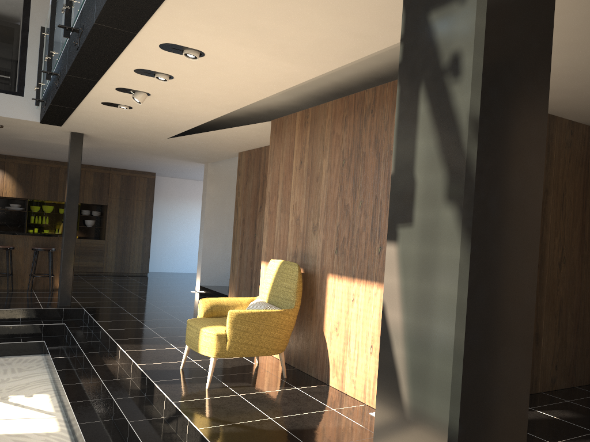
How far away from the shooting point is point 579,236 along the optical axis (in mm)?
5213

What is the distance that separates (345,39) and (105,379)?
3.86 metres

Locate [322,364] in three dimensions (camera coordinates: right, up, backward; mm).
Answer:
(263, -1284, -4817)

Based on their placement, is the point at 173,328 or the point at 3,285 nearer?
the point at 173,328

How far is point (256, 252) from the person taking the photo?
796cm

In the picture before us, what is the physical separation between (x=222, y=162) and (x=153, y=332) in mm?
5054

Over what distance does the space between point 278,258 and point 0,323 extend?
4.34 meters

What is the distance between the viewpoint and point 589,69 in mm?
3652

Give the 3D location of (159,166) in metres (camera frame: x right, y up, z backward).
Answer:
(-3.15, 1.43, -11.86)

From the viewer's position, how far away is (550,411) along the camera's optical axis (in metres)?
4.41

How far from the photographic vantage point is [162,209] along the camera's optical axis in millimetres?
14395

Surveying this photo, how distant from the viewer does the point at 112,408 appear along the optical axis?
14.8 feet

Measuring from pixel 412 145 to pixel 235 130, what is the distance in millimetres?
6214

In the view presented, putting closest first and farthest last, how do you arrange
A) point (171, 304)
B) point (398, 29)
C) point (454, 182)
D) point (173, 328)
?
point (454, 182) → point (398, 29) → point (173, 328) → point (171, 304)

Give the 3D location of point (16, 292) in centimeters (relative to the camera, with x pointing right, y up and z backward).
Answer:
(-490, -113, -898)

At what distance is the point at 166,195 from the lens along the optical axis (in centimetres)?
1445

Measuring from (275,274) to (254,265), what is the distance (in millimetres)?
2917

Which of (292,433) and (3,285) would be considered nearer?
(292,433)

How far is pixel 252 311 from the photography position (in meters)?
4.52

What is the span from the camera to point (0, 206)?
12.3 meters

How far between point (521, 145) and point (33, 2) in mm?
8103

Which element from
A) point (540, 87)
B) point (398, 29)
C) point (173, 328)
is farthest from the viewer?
point (173, 328)

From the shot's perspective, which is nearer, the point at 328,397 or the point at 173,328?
the point at 328,397
